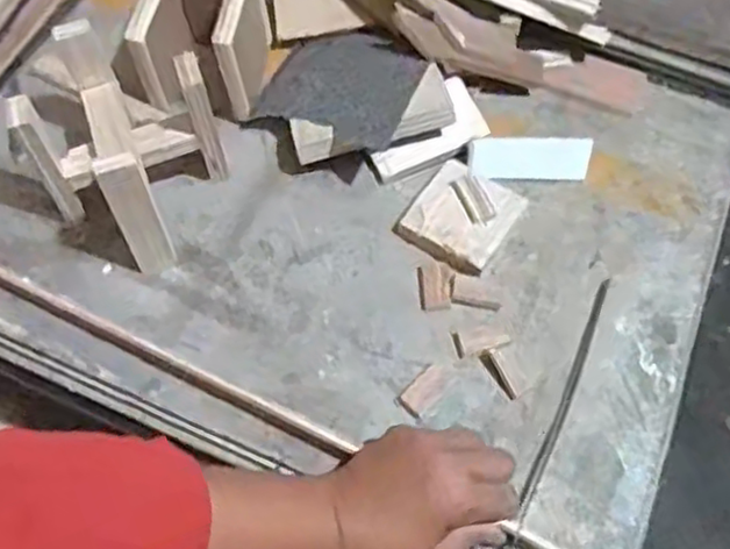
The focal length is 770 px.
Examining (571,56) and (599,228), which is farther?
(571,56)

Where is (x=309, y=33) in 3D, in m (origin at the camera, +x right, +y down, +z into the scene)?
(-0.048, -0.210, 0.667)

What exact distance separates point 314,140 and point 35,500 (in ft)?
1.126

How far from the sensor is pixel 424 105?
58.5 centimetres

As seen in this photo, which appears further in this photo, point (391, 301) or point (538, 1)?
point (538, 1)

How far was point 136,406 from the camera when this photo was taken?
0.528 m

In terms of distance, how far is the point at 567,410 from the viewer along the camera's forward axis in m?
0.523

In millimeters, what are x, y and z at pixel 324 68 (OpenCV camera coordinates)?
(-34, -173, 643)

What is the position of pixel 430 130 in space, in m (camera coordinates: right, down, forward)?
(0.052, -0.114, 0.608)

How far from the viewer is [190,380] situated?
52.3 centimetres

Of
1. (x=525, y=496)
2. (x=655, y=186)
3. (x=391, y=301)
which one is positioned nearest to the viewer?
(x=525, y=496)

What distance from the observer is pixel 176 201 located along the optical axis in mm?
597

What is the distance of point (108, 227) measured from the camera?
0.580 m

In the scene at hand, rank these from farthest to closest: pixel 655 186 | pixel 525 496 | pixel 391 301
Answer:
pixel 655 186 → pixel 391 301 → pixel 525 496

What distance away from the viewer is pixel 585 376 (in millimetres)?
538

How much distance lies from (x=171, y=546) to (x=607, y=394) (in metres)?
0.310

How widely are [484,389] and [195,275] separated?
226mm

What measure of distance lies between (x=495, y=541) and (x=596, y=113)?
375 mm

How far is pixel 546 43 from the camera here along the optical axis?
2.185 ft

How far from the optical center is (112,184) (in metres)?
0.548

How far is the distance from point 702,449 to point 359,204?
110.0 centimetres

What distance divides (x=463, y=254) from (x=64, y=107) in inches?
14.33
